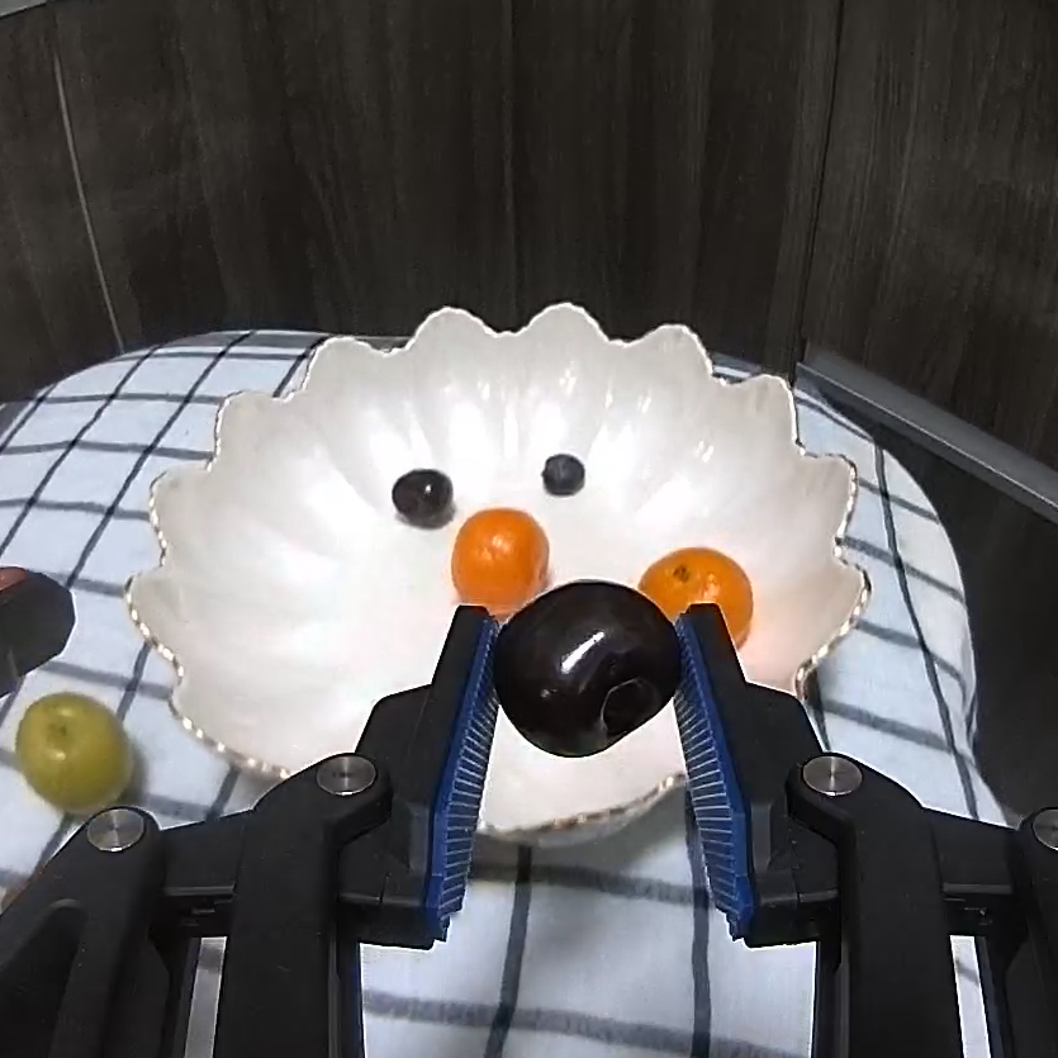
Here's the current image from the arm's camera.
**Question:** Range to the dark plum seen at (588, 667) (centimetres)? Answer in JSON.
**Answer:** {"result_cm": 10.5}

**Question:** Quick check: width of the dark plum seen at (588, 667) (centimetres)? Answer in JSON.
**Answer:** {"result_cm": 2.7}

